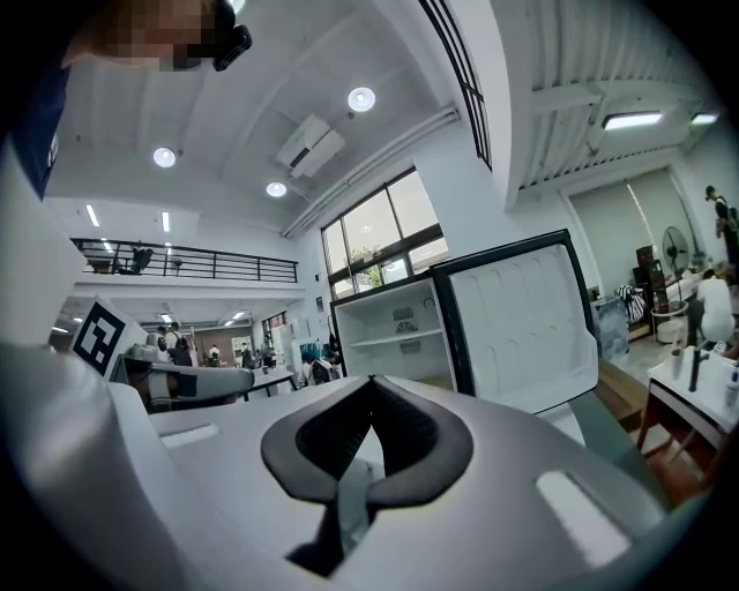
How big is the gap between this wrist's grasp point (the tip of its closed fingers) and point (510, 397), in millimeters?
458

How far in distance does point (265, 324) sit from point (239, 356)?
1310 millimetres

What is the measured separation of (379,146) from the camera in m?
3.117

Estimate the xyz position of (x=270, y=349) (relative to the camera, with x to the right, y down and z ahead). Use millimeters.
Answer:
(-3128, 1664, 4770)

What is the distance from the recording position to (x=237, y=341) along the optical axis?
15.215ft

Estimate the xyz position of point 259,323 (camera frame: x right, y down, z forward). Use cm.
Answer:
(-383.5, 98.2, 524.1)

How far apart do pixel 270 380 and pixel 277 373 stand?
279 millimetres

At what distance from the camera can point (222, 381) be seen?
0.119 metres

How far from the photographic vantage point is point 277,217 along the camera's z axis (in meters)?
4.738

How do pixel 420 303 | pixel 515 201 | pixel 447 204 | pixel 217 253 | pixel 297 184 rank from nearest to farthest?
pixel 420 303, pixel 515 201, pixel 447 204, pixel 217 253, pixel 297 184

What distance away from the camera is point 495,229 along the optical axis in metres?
2.333

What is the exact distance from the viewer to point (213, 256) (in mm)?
3357

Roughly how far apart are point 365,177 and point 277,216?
2980 millimetres

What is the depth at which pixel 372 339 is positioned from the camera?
0.662m

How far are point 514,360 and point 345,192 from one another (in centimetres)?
469.0

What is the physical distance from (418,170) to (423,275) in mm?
3652

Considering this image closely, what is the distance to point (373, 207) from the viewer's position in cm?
409.6

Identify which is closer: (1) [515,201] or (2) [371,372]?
(2) [371,372]

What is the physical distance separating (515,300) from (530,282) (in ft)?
0.201

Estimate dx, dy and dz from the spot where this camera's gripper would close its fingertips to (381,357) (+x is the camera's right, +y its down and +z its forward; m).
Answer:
(0.043, 0.231, 0.660)

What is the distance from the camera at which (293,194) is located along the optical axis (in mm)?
4330

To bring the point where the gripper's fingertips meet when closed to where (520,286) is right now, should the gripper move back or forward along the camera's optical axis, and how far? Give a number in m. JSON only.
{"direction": "forward", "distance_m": 0.244}

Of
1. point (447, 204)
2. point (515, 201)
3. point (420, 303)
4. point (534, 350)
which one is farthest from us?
point (447, 204)

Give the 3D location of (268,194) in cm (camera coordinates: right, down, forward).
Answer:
(-287.2, -273.8, 399.5)

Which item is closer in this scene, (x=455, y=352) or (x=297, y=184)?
(x=455, y=352)

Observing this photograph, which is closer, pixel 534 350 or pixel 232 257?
pixel 534 350

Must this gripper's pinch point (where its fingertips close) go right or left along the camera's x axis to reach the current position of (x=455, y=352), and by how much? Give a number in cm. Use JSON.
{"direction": "right", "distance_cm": 20.4}
